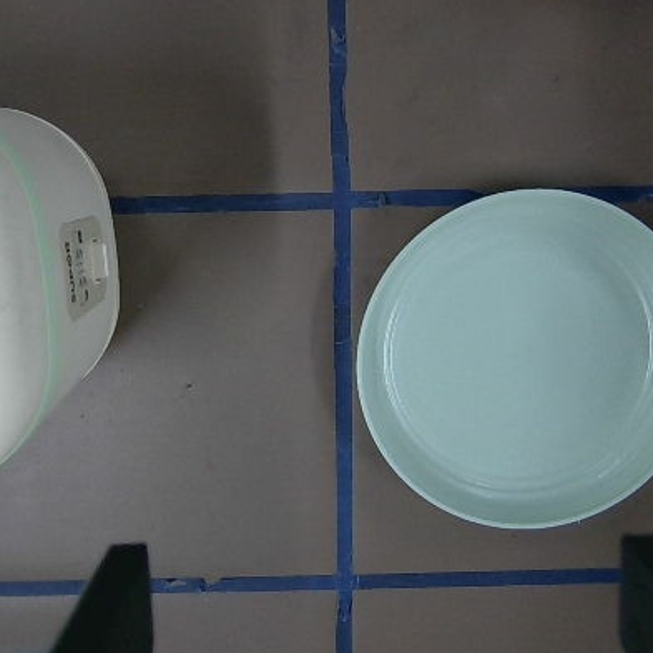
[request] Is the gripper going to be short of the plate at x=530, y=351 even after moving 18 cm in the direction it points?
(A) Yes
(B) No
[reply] (A) Yes
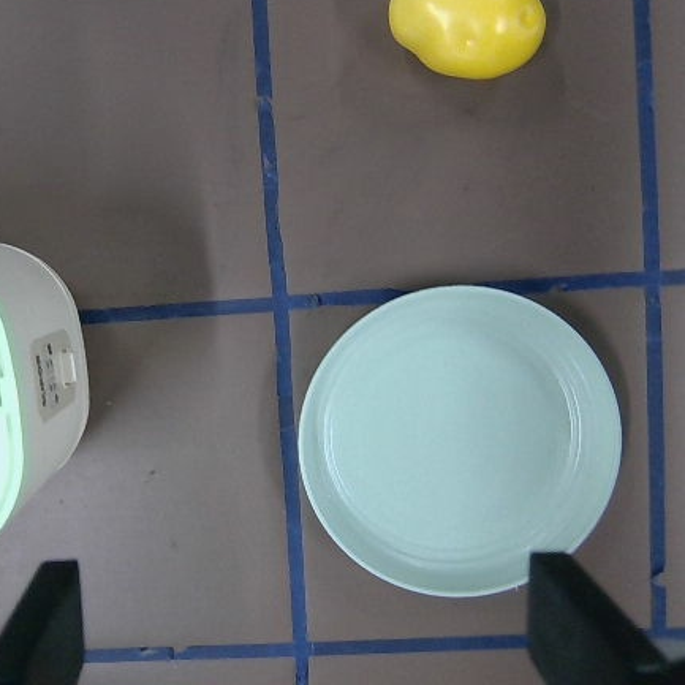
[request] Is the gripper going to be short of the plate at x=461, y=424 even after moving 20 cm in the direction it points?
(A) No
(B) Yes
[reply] (B) Yes
